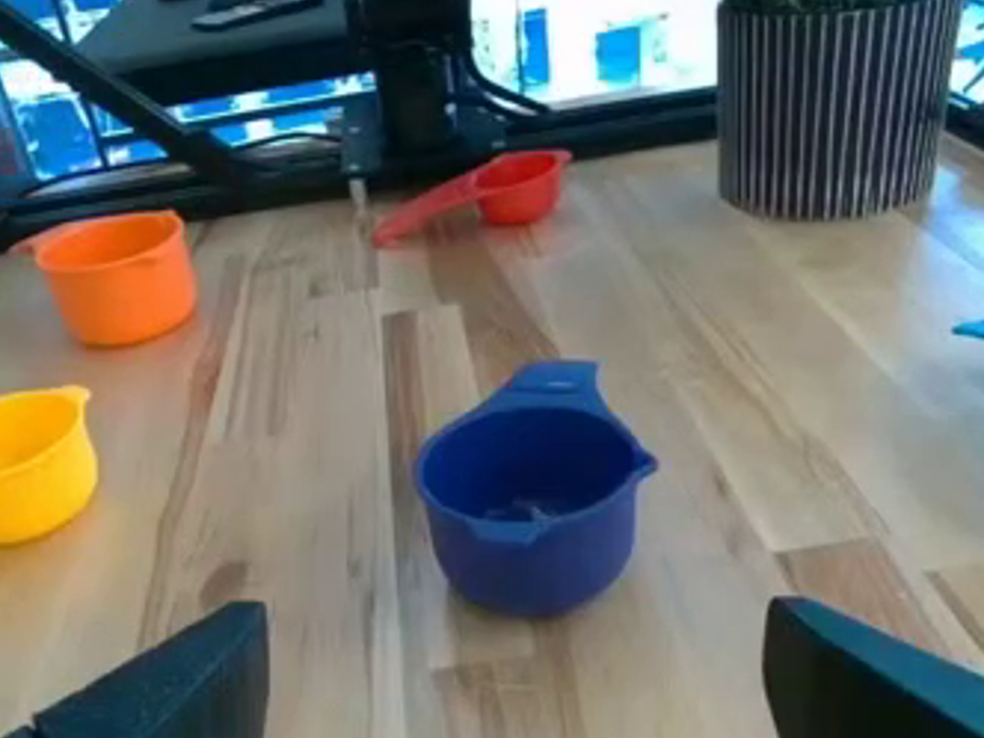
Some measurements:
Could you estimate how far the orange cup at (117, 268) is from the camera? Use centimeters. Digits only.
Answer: 53.5
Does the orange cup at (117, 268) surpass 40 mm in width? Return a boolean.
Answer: True
